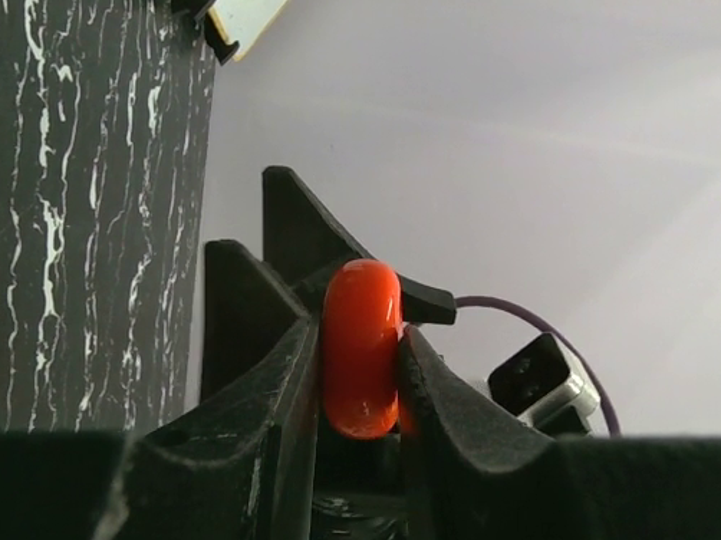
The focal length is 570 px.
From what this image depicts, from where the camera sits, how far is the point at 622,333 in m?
0.781

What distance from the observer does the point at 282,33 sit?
0.728 m

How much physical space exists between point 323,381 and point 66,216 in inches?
9.48

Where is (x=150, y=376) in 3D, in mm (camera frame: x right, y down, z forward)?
(-199, 101, 534)

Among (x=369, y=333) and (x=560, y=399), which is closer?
(x=369, y=333)

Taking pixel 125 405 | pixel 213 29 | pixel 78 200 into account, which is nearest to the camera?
pixel 78 200

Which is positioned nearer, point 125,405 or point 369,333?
point 369,333

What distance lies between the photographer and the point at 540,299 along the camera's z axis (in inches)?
30.37

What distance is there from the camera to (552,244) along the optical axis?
76.8 centimetres

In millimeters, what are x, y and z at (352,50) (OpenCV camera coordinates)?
(-10, -289, 738)

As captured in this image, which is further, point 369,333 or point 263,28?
point 263,28

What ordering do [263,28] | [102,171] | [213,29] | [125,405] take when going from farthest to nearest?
[263,28] → [213,29] → [125,405] → [102,171]

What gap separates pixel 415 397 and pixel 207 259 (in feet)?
0.328

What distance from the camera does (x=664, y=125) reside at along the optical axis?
30.45 inches

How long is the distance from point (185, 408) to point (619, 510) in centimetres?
74.6

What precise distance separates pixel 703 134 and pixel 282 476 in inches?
34.76

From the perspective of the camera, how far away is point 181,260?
61.8 cm

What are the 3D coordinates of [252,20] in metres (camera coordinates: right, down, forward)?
(-0.121, -0.277, 0.620)

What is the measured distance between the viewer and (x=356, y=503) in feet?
0.637

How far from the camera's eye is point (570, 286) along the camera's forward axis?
773 millimetres

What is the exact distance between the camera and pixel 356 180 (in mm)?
746

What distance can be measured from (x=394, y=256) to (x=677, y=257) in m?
0.400

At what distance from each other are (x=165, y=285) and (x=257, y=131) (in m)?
0.269
